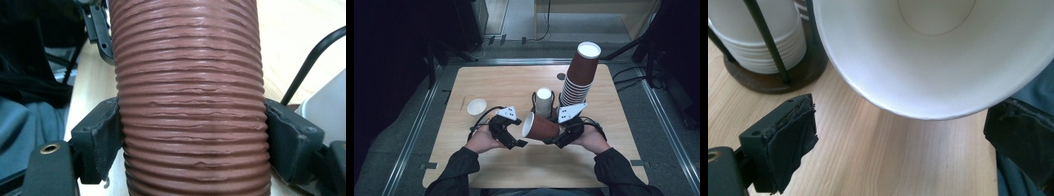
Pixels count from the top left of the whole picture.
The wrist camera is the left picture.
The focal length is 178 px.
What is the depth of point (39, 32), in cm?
34.5
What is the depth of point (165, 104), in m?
0.064
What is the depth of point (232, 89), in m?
0.065
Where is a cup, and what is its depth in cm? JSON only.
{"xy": [192, 101], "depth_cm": 6.3}
